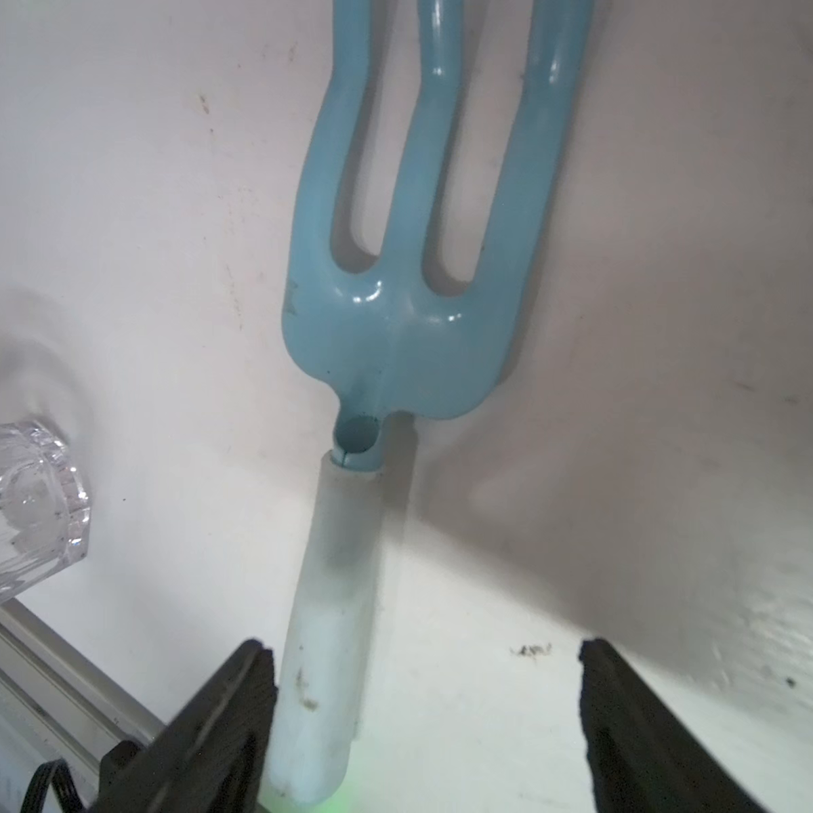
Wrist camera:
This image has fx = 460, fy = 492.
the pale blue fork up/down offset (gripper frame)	up: 48 millimetres
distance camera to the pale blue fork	115 millimetres
